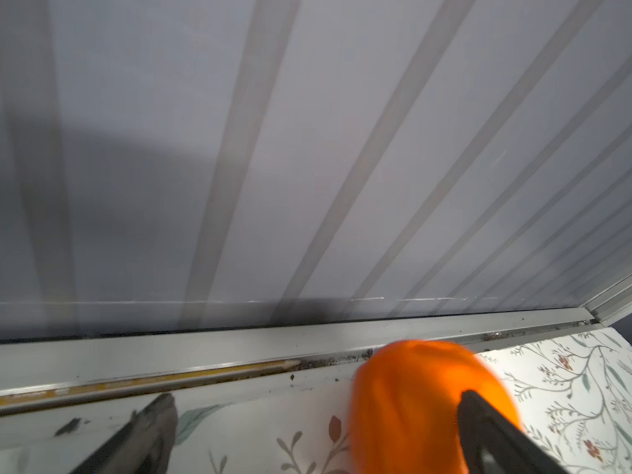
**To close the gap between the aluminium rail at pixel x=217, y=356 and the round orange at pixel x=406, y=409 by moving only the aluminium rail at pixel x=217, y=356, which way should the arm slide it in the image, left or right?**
right

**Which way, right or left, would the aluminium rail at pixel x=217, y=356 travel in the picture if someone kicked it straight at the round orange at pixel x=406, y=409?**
right

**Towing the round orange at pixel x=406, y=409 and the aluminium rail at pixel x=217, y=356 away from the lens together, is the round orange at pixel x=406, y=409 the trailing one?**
yes

